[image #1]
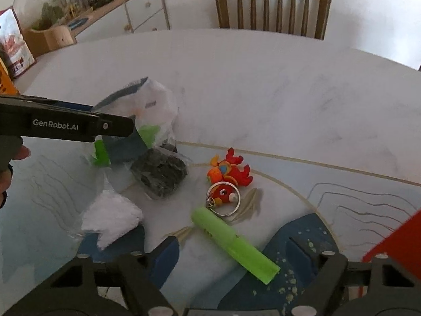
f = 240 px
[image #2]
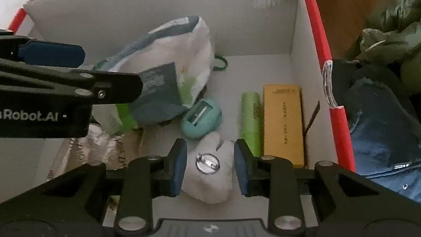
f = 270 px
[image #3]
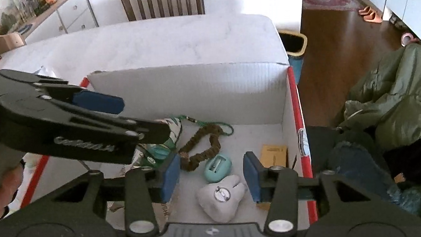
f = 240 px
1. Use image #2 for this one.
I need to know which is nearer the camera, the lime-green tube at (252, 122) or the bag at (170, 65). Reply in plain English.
Going with the bag.
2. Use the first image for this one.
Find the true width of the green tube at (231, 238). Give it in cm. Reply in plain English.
Looks like 1.7cm.
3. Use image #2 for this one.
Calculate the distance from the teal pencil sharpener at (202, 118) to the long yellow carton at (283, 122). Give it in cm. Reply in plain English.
About 6.8cm apart.
